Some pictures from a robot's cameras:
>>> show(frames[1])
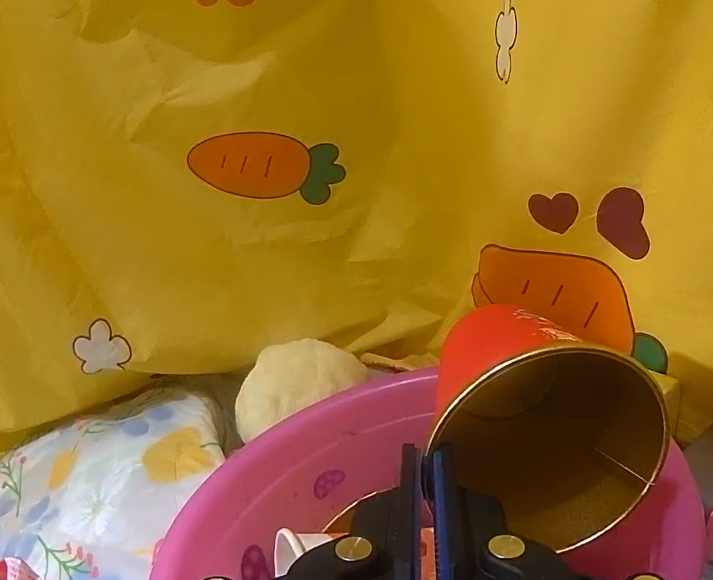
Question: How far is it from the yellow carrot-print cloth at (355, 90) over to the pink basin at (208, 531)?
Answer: 41.9 cm

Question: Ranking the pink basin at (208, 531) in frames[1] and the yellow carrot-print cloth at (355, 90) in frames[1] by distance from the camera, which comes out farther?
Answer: the yellow carrot-print cloth

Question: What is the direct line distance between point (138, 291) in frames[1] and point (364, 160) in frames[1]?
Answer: 27.8 cm

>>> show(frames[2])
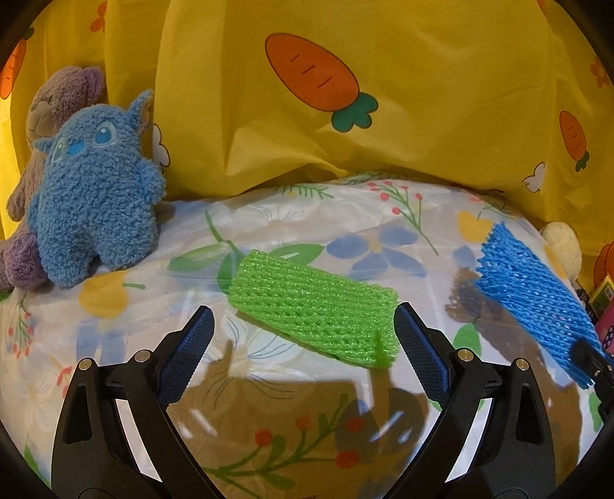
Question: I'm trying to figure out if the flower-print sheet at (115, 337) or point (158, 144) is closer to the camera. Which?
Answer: the flower-print sheet at (115, 337)

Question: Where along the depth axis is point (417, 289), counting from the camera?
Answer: 19.4 cm

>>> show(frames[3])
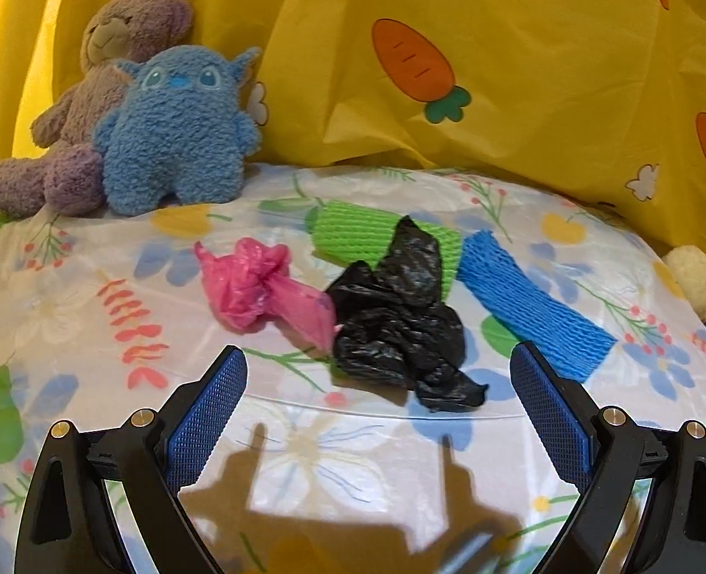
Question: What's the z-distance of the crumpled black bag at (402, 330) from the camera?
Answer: 18.0 cm

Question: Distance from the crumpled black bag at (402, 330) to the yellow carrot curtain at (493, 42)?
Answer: 36.8 cm

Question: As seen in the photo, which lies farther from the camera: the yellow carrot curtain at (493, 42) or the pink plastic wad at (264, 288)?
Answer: the yellow carrot curtain

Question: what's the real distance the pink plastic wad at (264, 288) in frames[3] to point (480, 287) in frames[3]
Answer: 17.6 cm

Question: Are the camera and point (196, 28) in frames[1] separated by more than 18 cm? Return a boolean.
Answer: true

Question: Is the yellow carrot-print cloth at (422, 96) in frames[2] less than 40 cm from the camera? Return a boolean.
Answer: true

